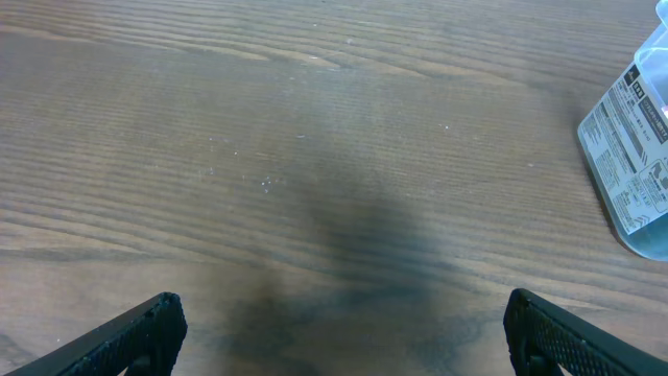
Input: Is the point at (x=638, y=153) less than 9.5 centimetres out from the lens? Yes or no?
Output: no
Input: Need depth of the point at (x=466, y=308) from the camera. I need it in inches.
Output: about 7.5 inches
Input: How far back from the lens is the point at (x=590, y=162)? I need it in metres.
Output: about 0.239 metres
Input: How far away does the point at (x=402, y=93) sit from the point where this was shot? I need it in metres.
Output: about 0.276 metres
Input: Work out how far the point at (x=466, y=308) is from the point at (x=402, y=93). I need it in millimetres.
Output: about 170 millimetres
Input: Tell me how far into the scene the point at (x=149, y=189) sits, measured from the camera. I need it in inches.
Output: about 8.8 inches
